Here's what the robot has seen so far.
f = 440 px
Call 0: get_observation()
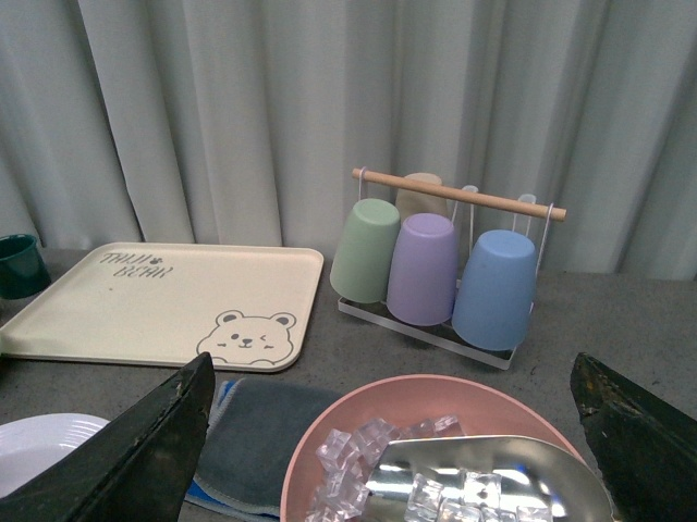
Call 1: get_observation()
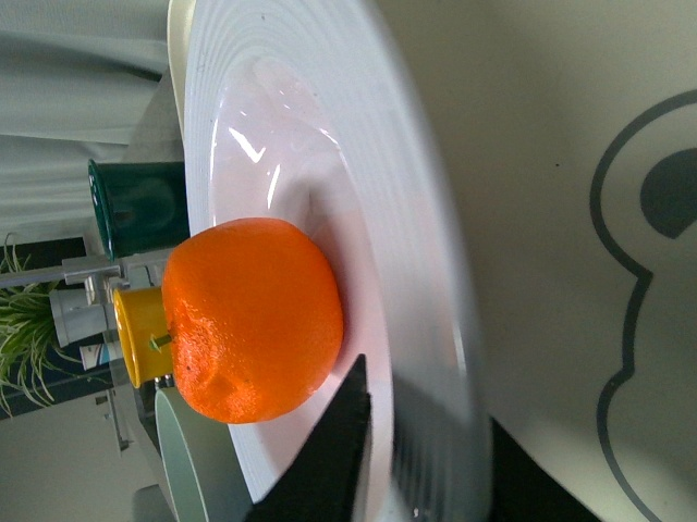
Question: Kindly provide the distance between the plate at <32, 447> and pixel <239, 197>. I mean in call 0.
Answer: around 39cm

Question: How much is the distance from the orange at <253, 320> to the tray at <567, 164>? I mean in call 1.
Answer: around 9cm

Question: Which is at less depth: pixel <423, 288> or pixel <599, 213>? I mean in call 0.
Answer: pixel <423, 288>

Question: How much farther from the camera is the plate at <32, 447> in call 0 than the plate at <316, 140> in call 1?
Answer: 24cm

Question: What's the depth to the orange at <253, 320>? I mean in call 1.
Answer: around 13cm

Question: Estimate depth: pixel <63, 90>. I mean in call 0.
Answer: around 58cm

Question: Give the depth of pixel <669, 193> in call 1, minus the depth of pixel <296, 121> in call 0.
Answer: -53cm

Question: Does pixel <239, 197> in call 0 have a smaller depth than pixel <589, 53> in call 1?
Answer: no

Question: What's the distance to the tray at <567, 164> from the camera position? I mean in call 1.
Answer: around 8cm

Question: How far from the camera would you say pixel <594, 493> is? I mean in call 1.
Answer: around 9cm

